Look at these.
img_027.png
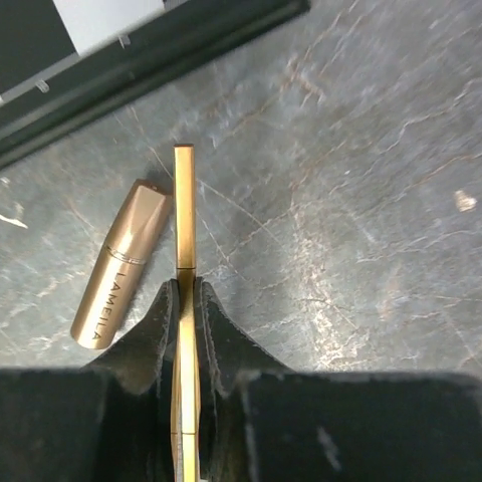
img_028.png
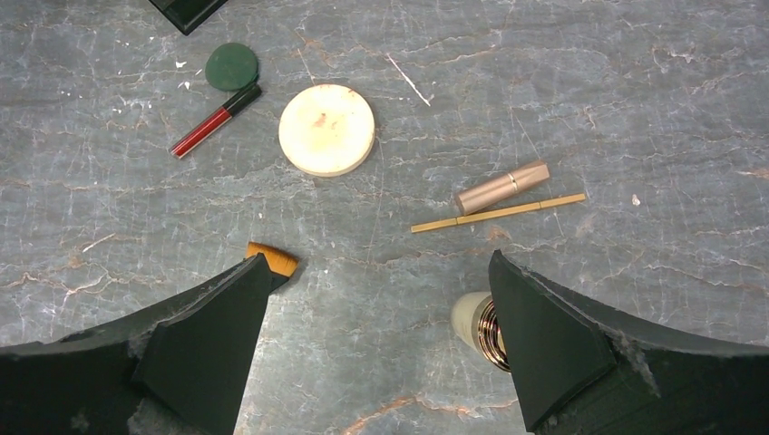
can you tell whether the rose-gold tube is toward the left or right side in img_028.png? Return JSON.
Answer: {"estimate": "right"}
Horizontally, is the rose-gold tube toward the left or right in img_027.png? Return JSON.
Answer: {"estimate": "left"}
